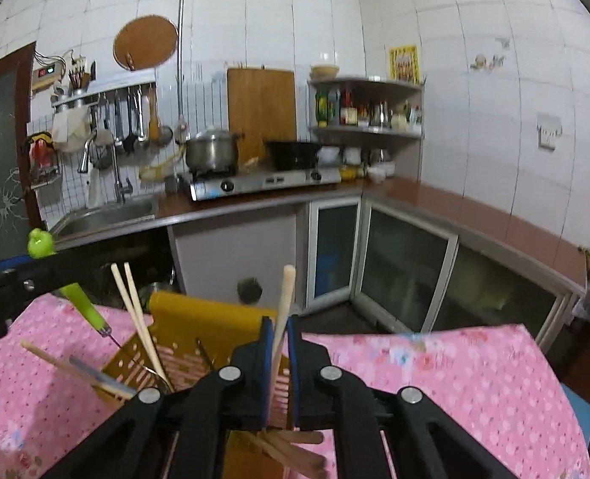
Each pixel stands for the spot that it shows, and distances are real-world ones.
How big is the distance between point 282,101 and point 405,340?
4.946 ft

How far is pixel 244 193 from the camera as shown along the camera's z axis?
1.057 m

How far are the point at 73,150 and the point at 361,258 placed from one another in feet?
5.316

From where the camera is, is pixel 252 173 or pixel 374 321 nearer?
pixel 252 173

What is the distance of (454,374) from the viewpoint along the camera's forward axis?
0.281 metres

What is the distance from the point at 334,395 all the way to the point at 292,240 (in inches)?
46.26

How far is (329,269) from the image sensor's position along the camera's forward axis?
1.364 m

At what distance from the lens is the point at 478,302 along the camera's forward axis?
0.827 m

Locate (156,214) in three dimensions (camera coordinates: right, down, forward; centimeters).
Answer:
(-52.4, -10.1, 89.7)

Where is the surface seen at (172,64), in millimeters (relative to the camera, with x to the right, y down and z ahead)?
(-643, -974, 1079)

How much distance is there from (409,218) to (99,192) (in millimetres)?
1529

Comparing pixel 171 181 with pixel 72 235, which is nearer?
pixel 72 235

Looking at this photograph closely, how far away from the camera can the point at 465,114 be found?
113.1 centimetres

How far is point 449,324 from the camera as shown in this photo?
0.954 metres

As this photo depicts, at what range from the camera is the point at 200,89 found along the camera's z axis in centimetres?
122.4

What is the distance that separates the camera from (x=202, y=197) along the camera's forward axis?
3.139ft

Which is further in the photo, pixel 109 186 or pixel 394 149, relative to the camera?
pixel 394 149

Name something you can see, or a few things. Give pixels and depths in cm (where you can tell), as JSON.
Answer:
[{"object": "pink floral tablecloth", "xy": [447, 384], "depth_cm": 26.8}, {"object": "pale wooden stick handle", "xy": [284, 303]}]
